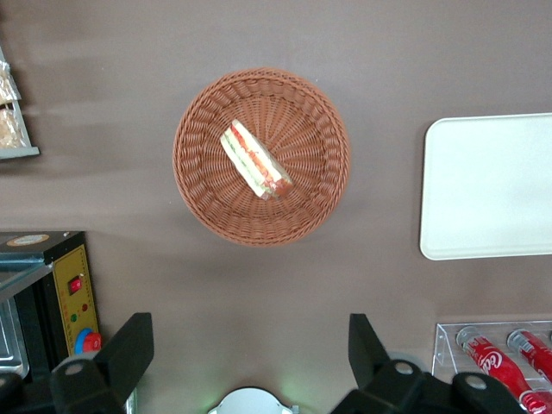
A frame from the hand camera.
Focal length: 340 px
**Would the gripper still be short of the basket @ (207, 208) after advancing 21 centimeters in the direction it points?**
Yes.

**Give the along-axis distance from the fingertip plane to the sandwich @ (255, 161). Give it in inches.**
14 inches.

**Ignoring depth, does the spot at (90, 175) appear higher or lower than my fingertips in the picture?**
Higher.

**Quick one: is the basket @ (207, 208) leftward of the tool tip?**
Yes.

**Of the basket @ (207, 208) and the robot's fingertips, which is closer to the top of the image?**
The basket @ (207, 208).

